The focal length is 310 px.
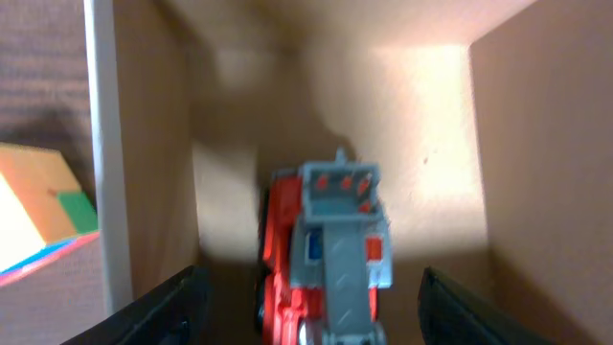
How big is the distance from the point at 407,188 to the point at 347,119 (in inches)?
2.23

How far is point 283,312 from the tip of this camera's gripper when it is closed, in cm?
3.6

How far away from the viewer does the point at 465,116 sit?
19.9 centimetres

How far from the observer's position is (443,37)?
0.612ft

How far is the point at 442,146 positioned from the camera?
0.197 meters

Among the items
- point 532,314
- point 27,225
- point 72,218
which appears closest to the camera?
point 27,225

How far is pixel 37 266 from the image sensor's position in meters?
0.160

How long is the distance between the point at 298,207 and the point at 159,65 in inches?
3.16

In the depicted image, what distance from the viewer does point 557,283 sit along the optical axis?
0.149 m

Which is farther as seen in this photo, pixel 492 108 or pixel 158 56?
pixel 492 108

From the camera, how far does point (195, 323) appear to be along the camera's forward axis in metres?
0.089

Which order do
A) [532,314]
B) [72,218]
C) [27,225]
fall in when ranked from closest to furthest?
[27,225]
[72,218]
[532,314]

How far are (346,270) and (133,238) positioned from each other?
0.065 meters

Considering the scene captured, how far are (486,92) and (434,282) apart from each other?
0.145 meters

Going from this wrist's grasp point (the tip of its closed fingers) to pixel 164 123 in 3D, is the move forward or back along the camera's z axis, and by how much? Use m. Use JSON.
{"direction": "forward", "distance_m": 0.032}

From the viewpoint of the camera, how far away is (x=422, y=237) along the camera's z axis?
0.633 feet

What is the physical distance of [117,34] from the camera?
8.7 centimetres

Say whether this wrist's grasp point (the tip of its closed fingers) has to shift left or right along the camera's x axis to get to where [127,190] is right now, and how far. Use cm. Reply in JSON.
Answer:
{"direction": "left", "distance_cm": 5.1}

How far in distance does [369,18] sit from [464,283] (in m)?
0.167

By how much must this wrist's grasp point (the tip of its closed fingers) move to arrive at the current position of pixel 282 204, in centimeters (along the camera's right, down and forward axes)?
(-1.0, -2.0, 3.7)

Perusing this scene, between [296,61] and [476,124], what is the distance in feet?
0.394

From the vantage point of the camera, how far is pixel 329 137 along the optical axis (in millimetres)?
186

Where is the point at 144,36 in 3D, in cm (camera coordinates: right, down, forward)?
(-5.8, -4.8, 10.9)

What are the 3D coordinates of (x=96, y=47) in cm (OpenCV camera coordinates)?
(-5.7, -3.3, 8.2)

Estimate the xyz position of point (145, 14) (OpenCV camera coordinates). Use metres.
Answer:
(-0.059, -0.057, 0.110)

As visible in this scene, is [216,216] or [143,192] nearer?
[143,192]

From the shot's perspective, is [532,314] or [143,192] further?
[532,314]
